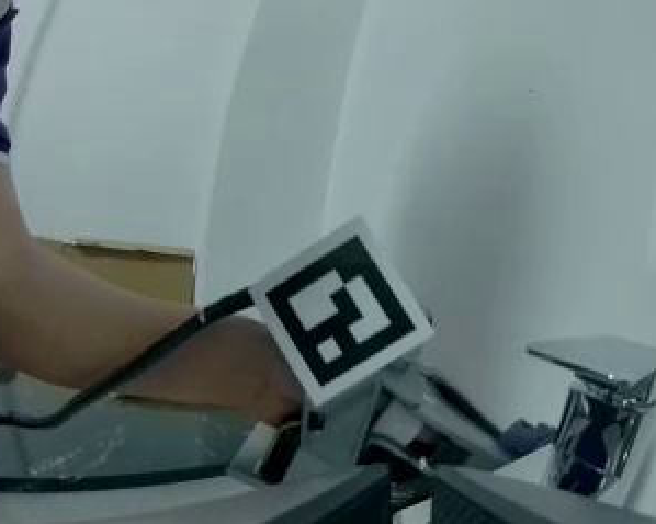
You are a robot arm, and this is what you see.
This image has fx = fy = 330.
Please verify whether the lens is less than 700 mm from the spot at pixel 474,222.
Yes.
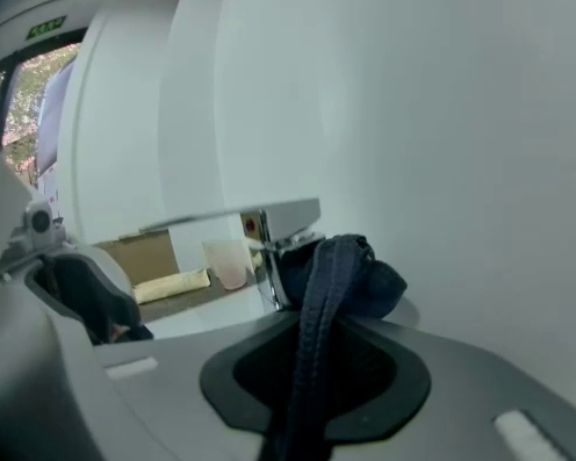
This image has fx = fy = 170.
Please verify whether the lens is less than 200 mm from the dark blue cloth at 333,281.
Yes.
